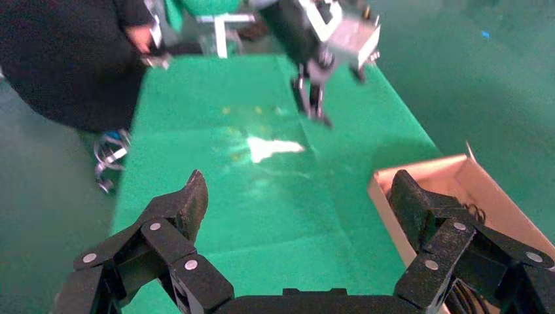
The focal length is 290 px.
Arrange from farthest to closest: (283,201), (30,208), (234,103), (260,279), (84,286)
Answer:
1. (30,208)
2. (234,103)
3. (283,201)
4. (260,279)
5. (84,286)

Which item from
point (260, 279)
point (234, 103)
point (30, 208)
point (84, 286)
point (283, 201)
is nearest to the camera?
point (84, 286)

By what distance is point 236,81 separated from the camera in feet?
2.177

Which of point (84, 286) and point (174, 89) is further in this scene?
point (174, 89)

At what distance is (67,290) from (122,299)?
0.88 inches

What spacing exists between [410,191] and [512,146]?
1777mm

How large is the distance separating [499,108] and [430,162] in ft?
5.343

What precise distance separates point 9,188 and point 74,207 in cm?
33.9

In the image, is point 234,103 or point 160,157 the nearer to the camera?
point 160,157

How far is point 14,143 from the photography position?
4.795 ft

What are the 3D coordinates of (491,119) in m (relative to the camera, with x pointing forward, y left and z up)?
(1.596, -1.199, 0.230)

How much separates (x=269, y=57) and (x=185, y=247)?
0.712 metres

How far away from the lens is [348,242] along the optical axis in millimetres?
415

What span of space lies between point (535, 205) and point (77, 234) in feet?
6.481

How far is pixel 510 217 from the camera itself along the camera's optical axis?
1.368ft

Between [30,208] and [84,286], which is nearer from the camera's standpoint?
[84,286]

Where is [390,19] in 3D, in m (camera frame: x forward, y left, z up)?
(2.242, -0.878, 1.115)

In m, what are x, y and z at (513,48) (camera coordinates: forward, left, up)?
(2.128, -1.762, 0.840)

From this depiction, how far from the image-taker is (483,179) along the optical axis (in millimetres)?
455

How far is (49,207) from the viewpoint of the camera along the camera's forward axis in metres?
1.265

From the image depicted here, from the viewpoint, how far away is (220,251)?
0.396 m

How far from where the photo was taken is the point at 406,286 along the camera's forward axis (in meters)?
0.072

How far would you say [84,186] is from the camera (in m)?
1.346
